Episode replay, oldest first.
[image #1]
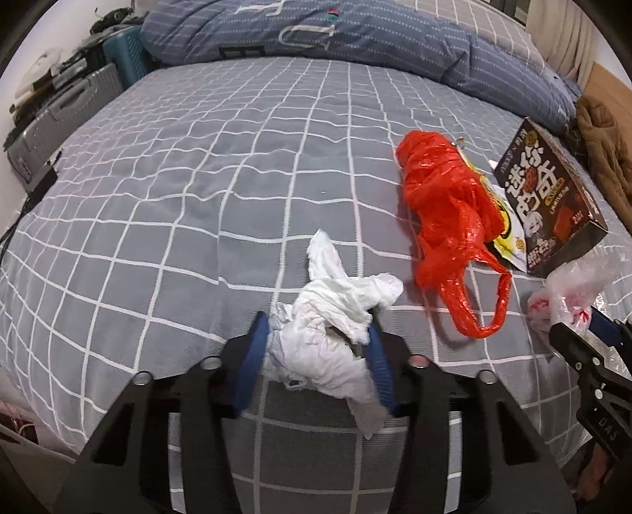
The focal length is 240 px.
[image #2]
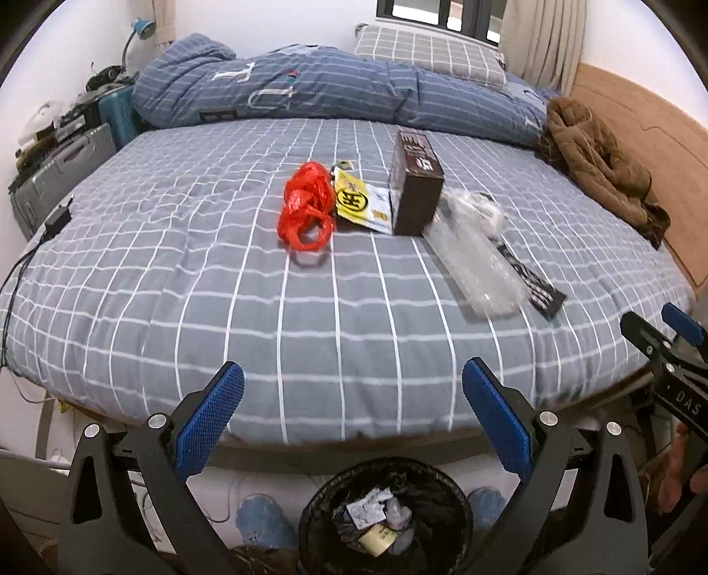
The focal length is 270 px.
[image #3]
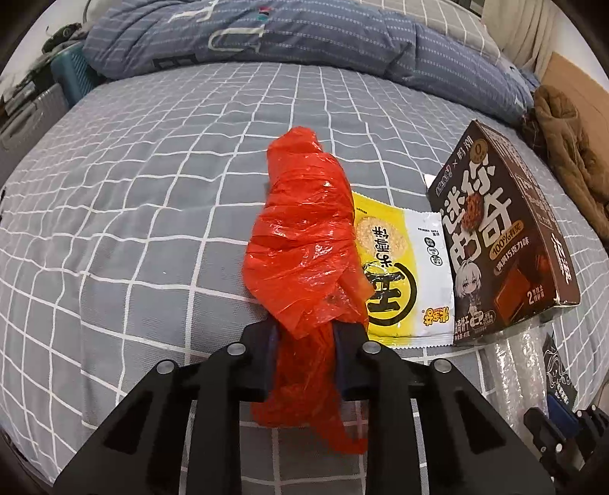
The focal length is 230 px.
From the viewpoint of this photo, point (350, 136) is 25.2 centimetres away.
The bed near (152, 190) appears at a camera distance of 17.3 centimetres.
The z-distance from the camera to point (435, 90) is 47.2 centimetres.
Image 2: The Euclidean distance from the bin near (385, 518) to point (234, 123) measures 119.1 centimetres.
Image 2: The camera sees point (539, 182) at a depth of 56.8 centimetres.
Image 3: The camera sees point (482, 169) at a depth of 12.0 centimetres.
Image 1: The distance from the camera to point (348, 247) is 15.5 centimetres.
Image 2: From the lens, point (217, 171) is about 43.4 centimetres away.
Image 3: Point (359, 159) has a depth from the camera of 22.4 centimetres.
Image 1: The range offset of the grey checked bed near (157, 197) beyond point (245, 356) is 9.9 centimetres.
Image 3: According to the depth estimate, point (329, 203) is 11.5 centimetres from the camera.
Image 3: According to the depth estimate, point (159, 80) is 40.0 centimetres from the camera.
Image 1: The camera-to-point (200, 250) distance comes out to 15.3 centimetres.
